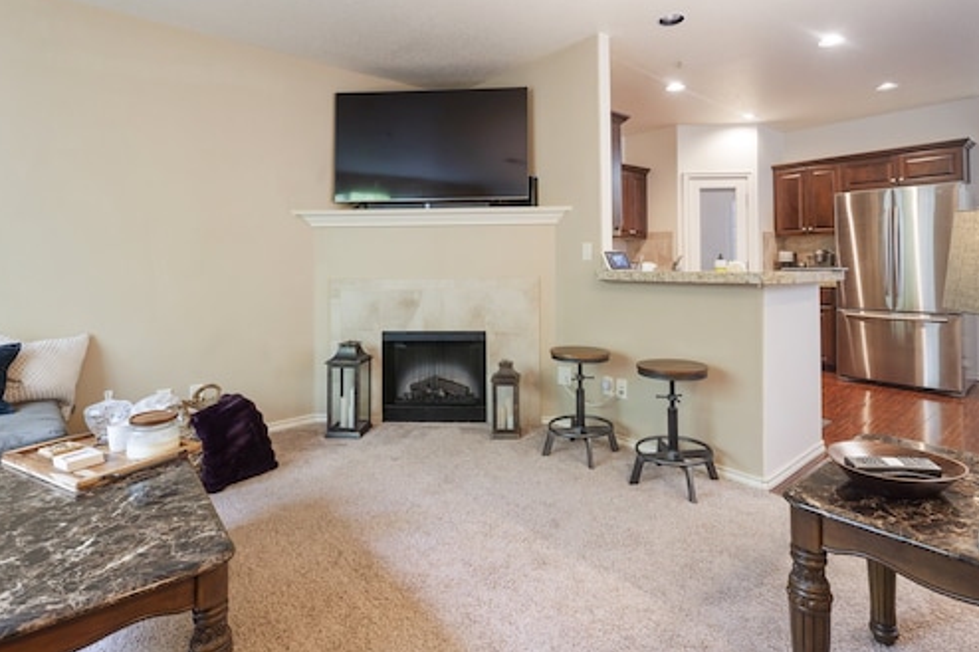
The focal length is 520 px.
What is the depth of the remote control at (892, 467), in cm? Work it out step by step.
Edge pixels: (844, 464), (941, 468)
Physical size parallel to the image plane ≈ 24.3 cm
Size in pixels = √((941 - 844)² + (468 - 464)²) = 97 px
Depth = focal length · physical size / size in pixels = 520 · 24.3 / 97 = 130.3 cm
